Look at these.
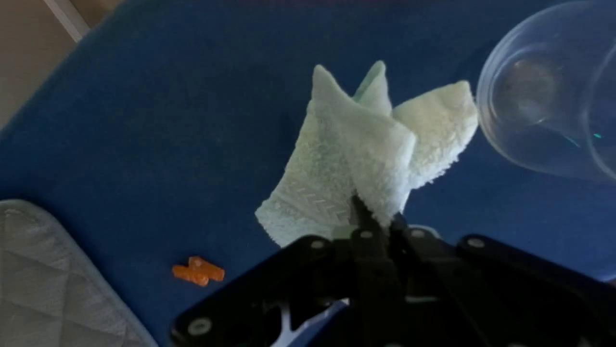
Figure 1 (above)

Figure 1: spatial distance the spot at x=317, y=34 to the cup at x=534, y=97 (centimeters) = 14.7
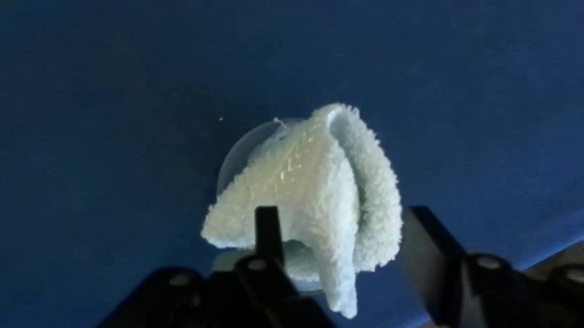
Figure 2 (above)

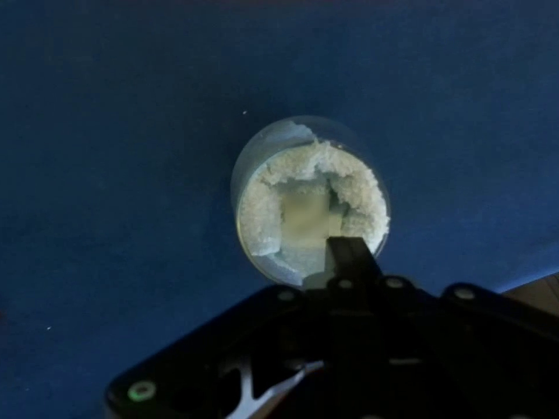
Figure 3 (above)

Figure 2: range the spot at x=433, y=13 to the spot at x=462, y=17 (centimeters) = 1.9
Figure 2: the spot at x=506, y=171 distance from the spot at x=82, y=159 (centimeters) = 28.5
